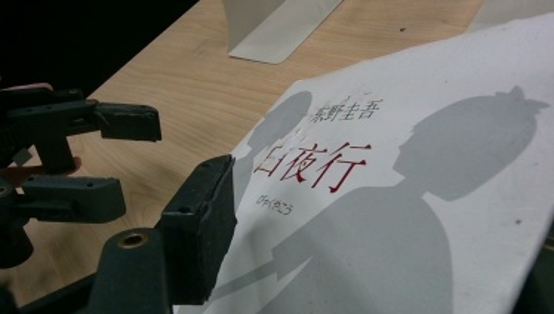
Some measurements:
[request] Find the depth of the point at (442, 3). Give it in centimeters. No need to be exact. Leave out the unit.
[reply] 25
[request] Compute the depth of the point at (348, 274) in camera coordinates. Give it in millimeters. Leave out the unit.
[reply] 81
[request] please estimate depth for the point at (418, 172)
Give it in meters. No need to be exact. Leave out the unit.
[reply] 0.09
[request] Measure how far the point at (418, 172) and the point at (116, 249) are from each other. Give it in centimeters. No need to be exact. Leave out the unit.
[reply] 8
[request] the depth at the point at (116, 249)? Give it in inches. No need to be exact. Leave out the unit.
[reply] 3
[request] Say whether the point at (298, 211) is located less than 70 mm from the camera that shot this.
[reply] no
